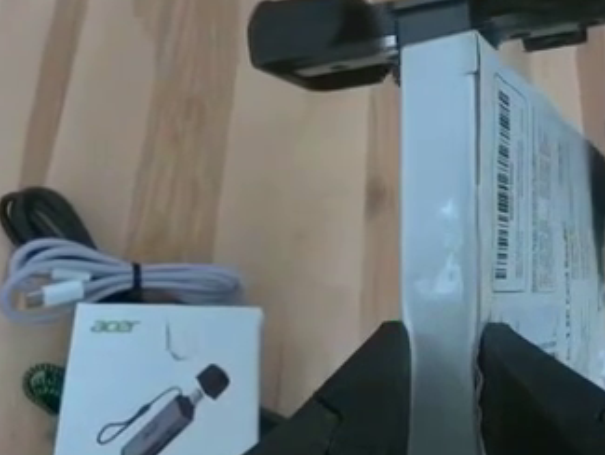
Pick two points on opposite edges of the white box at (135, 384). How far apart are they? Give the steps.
Real size: about 8.2 cm
Edges: (65, 383), (257, 388)
Size in the image = sqrt((257 - 65)^2 + (388 - 383)^2) = 192 px
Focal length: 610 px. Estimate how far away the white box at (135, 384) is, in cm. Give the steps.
Distance from the camera = focal length * real size / size in the image = 610 * 8.2 / 192 = 26.1 cm
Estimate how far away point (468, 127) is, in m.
0.103
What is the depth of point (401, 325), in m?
0.102
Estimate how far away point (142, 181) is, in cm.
33.9
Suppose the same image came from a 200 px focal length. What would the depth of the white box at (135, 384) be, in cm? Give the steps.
Distance from the camera = focal length * real size / size in the image = 200 * 8.2 / 192 = 8.5 cm
